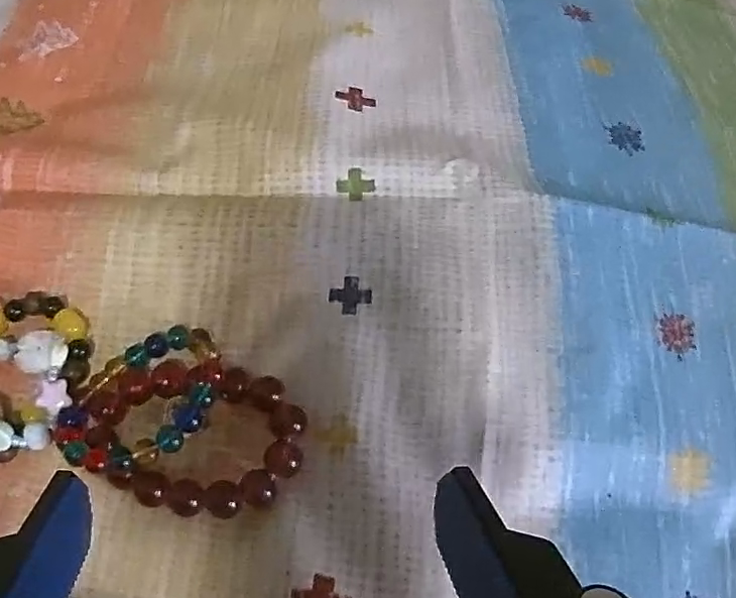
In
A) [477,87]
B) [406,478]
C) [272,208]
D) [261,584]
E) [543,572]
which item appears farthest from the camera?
[477,87]

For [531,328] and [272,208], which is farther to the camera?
[272,208]

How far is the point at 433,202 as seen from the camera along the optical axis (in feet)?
0.874

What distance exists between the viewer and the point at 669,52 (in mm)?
355

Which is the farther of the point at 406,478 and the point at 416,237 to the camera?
the point at 416,237

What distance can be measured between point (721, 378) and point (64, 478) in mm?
252

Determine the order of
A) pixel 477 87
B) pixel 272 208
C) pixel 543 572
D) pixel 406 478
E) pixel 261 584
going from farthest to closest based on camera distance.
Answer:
pixel 477 87 → pixel 272 208 → pixel 406 478 → pixel 261 584 → pixel 543 572

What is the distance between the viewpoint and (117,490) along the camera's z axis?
0.202m

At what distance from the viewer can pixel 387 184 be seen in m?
0.271

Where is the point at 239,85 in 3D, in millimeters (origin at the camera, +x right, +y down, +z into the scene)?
(-64, -111, 304)

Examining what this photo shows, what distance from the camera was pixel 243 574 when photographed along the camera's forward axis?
0.191 m

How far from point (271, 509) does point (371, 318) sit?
0.082m

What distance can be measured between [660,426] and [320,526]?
140mm

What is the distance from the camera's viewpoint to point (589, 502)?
211 mm

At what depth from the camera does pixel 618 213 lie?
0.270 m

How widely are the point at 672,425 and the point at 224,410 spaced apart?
178 millimetres

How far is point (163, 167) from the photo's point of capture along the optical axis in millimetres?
274

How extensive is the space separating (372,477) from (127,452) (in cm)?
8.8

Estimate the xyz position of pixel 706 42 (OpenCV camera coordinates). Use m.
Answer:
(0.248, -0.182, 0.371)

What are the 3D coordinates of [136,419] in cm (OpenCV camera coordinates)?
(-8.5, 4.4, 21.5)

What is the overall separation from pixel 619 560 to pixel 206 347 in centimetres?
17.4

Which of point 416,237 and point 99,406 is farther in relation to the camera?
point 416,237

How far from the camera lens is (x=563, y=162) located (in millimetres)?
290
